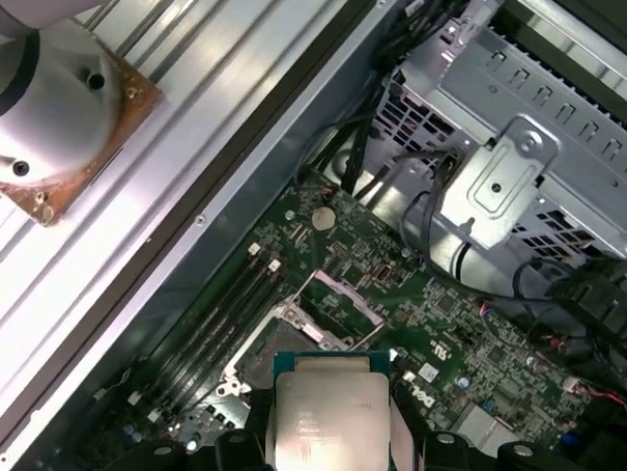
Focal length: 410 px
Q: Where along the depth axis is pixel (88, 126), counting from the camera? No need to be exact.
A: Pixel (88, 126) sits about 0.33 m away.
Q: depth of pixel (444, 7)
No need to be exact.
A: Maybe 0.25 m.
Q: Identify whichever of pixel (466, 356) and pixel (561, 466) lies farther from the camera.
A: The more distant is pixel (466, 356).
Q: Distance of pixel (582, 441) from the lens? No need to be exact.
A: That's 0.32 m.
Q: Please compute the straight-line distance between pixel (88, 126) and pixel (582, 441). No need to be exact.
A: That's roughly 0.46 m.
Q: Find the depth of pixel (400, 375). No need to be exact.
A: Close to 0.32 m.
